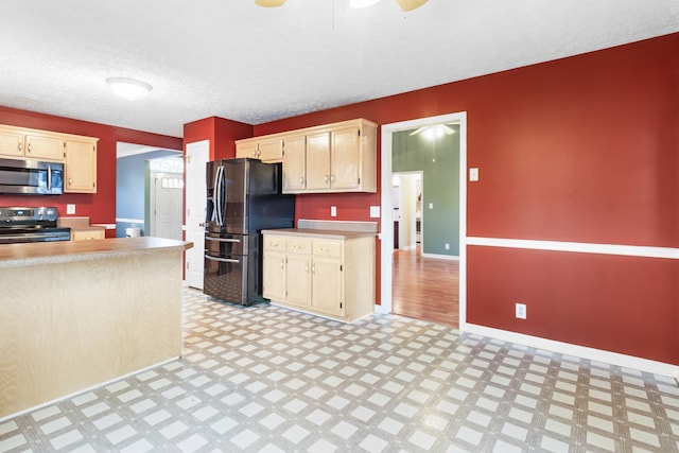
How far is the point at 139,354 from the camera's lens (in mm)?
2459

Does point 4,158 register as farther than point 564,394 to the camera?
Yes

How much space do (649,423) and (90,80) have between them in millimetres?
4985

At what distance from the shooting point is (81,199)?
16.3 ft

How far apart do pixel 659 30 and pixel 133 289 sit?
4029 mm

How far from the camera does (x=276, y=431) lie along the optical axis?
1.80 metres

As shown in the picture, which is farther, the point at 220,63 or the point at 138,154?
the point at 138,154

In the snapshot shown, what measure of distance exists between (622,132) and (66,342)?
402 cm

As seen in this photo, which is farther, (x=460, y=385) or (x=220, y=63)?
(x=220, y=63)

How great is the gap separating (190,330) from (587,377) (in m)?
3.21

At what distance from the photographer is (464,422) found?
1.89m

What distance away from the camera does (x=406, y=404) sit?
206 centimetres

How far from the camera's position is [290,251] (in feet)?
12.8

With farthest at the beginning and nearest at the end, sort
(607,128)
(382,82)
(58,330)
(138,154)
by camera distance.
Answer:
(138,154) → (382,82) → (607,128) → (58,330)

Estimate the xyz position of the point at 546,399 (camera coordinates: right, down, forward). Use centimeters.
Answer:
(125, 104, 212)

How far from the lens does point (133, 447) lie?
167 cm

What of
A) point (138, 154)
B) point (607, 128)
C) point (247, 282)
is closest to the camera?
point (607, 128)

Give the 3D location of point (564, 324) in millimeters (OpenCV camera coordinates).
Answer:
(1821, 788, 2842)

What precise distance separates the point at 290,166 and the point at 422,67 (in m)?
1.90

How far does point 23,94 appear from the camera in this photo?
3832 millimetres

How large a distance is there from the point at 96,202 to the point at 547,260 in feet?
18.8

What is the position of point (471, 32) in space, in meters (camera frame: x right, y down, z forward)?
(0.93, -1.37, 2.48)

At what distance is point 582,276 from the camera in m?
2.77
